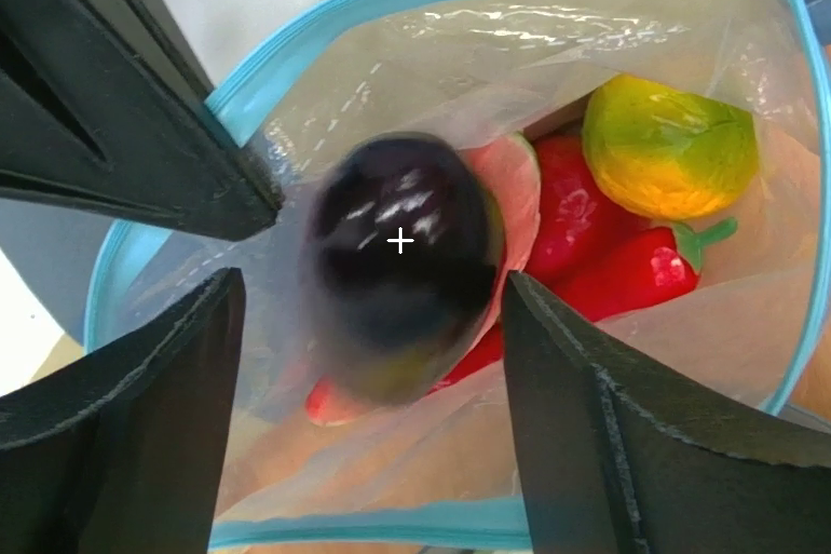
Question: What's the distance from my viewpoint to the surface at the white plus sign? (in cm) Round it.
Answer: 16cm

